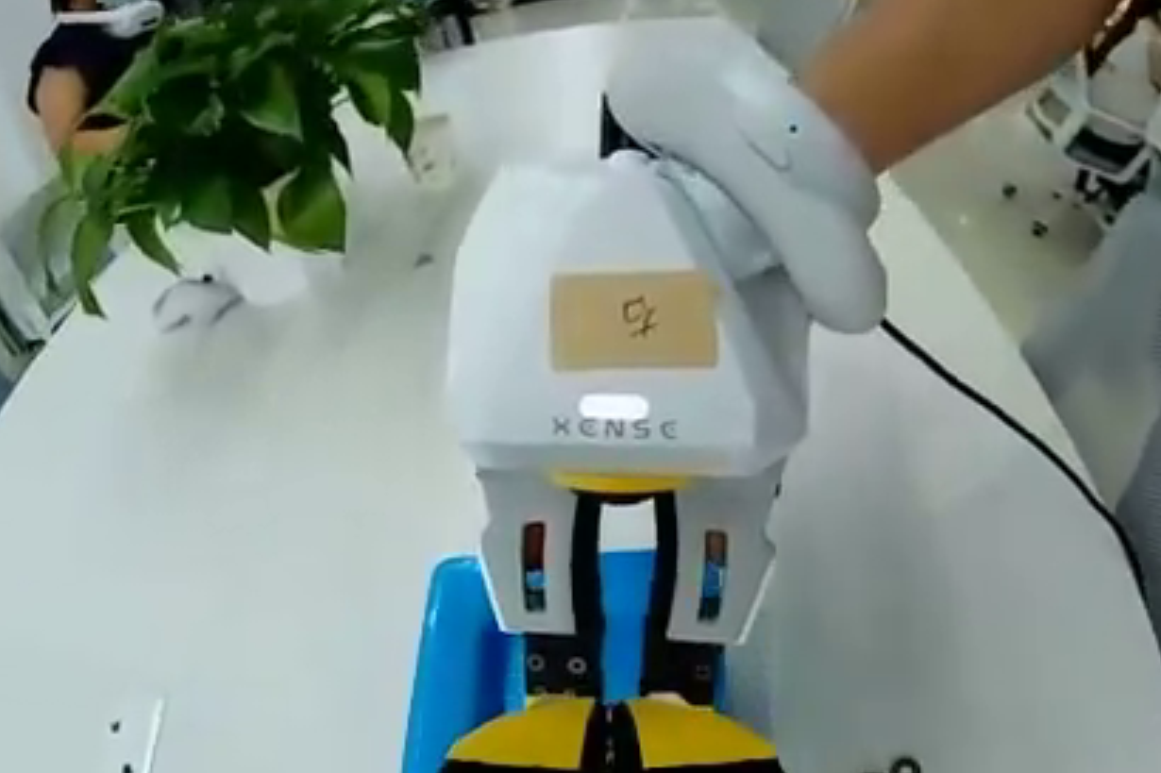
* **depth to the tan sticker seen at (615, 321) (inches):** 3.6
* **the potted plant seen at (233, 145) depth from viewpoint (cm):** 34.5
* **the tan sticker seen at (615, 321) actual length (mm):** 25
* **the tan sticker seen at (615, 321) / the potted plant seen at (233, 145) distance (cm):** 42.5
